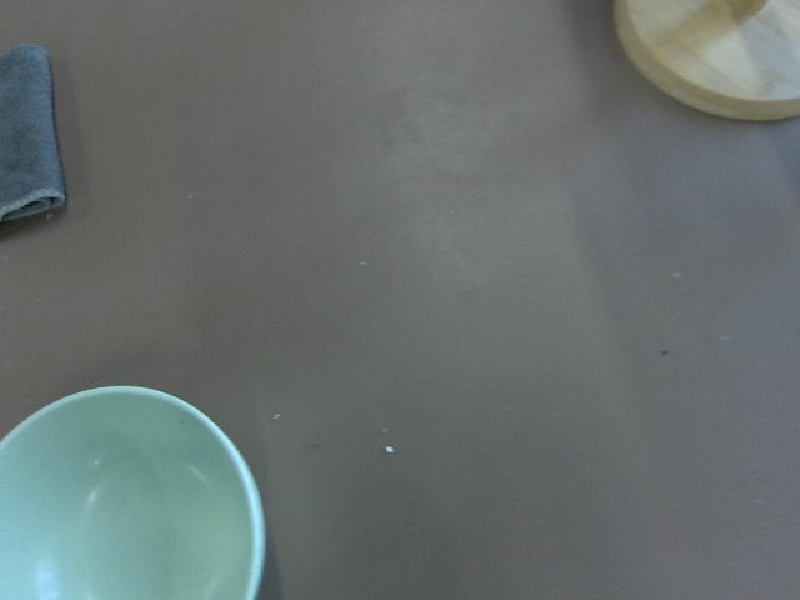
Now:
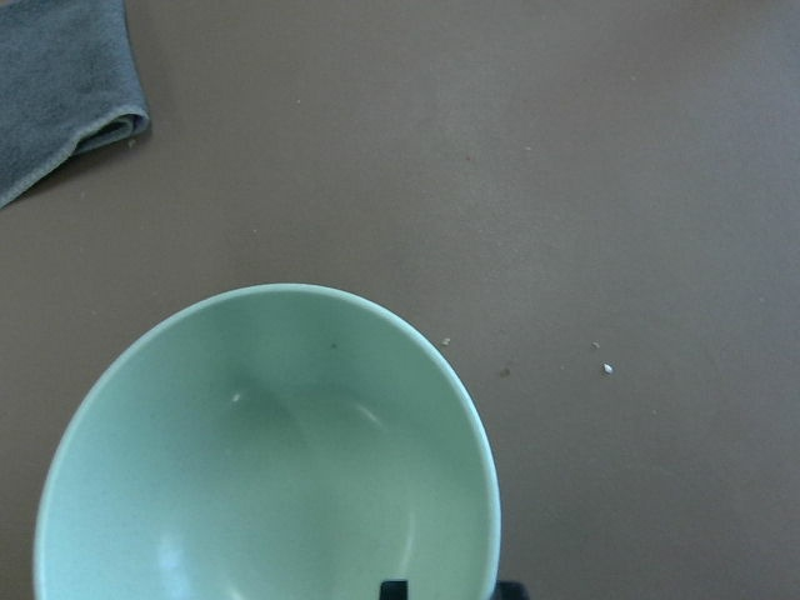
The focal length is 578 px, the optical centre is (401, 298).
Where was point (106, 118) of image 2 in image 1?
[27, 199]
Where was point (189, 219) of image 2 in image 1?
[91, 291]
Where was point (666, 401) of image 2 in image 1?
[425, 478]
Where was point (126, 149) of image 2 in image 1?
[44, 220]
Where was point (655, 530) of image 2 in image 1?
[399, 572]
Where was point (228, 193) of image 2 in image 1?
[124, 272]
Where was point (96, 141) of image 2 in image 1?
[19, 213]
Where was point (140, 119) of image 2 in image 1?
[57, 199]
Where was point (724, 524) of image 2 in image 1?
[446, 571]
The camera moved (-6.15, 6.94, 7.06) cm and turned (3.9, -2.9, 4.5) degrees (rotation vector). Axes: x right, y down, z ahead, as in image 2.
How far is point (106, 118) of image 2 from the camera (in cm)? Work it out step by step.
Same point in image 1: (27, 199)
Lens distortion: small
Without the rotation = (27, 199) rotated by (-3.9, 2.9, -4.5) degrees = (65, 269)
Shift in y = 269 - 118 = 151 px
Pixels from centre = 269 - 298 = -29 px
Depth = (focal length * move down - pixels from centre * move ahead) / shift = (578 * 6.94 - (-29) * 7.06) / 151 = (4011.32 - (-204.74)) / 151 = 4216.06 / 151 = 27.9 cm
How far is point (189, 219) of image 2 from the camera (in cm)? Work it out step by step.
Same point in image 1: (91, 291)
Lens distortion: small
Without the rotation = (91, 291) rotated by (-3.9, 2.9, -4.5) degrees = (129, 353)
Shift in y = 353 - 219 = 134 px
Pixels from centre = 353 - 298 = 55 px
Depth = (focal length * move down - pixels from centre * move ahead) / shift = (578 * 6.94 - 55 * 7.06) / 134 = (4011.32 - 388.3) / 134 = 3623.02 / 134 = 27.0 cm
